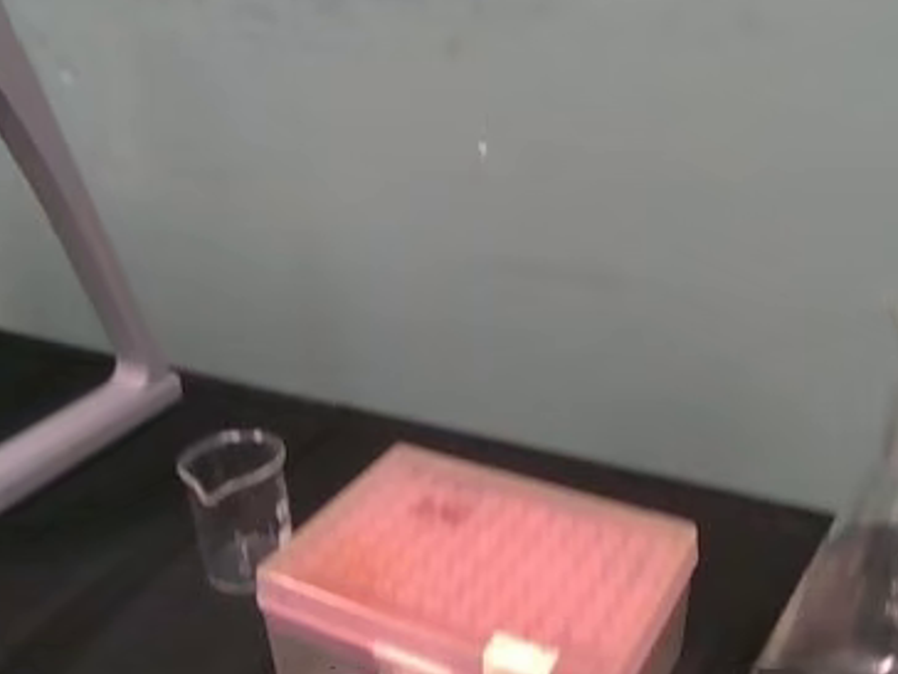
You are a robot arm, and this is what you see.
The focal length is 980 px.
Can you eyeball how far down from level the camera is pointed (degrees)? about 27°
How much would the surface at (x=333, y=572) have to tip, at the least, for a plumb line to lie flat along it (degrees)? about 84°
